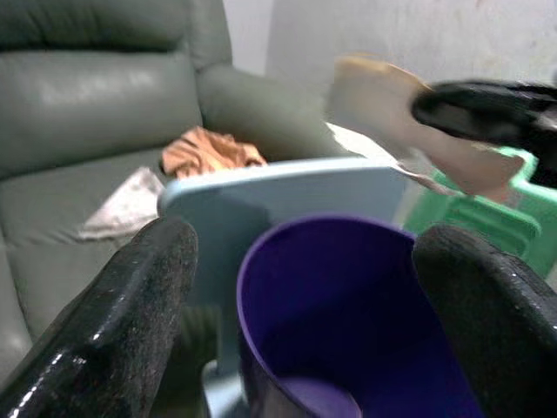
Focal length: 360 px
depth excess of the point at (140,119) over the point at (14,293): 38 cm
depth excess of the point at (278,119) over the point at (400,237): 41 cm
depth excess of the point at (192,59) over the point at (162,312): 93 cm
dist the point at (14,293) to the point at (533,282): 63 cm
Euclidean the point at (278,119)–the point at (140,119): 35 cm
